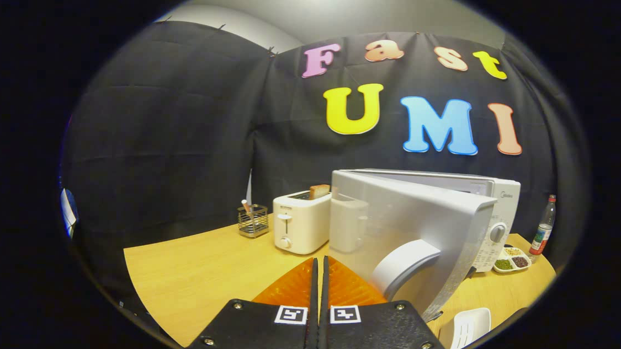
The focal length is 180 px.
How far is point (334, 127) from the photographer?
893 millimetres

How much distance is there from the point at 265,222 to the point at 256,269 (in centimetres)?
26.8

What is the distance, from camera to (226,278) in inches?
11.66

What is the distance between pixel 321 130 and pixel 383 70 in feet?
1.719

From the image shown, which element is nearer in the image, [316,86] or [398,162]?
[398,162]

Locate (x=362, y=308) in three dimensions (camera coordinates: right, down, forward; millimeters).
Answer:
(23, 71, 59)

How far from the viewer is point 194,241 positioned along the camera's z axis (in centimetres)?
47.4

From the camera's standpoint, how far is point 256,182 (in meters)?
1.099

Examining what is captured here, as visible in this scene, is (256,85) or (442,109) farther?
(256,85)

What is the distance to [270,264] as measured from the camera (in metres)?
0.377

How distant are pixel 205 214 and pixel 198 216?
0.045 meters

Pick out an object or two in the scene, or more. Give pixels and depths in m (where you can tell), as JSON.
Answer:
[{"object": "smooth wooden table", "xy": [197, 268], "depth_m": 0.314}, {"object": "white toaster", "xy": [300, 221], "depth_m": 0.422}, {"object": "microwave", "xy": [490, 203]}, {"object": "wire basket", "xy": [253, 221]}]

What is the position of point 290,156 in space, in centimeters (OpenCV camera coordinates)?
(-11.5, -11.7, 100.2)

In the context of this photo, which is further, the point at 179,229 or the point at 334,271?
the point at 179,229

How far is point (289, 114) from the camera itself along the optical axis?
101.3 centimetres

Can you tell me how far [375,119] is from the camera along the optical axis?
79.0cm

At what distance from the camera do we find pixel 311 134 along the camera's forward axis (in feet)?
3.119

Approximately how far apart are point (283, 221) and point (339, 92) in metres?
0.816
